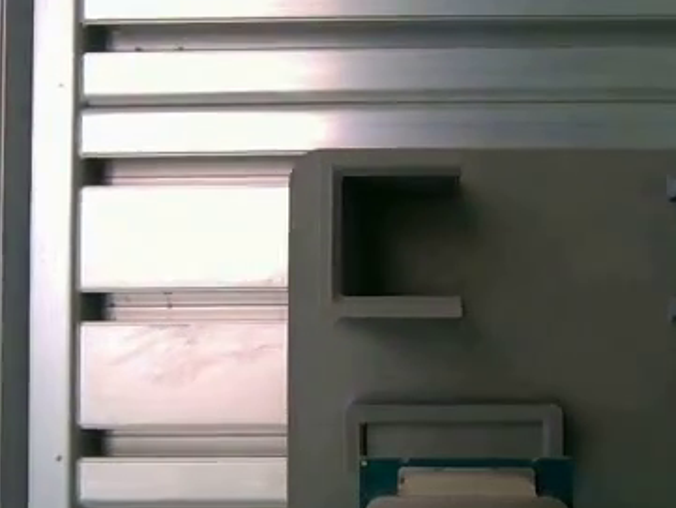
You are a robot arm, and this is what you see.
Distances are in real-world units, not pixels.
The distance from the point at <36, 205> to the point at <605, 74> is 0.173 m.
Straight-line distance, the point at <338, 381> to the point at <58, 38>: 0.132 m.
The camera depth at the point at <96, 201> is 0.229 m.
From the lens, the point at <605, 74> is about 0.214 m away.
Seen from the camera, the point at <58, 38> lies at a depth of 0.233 m.
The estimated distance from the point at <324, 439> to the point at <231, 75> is 0.110 m.
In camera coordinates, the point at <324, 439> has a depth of 0.209 m.
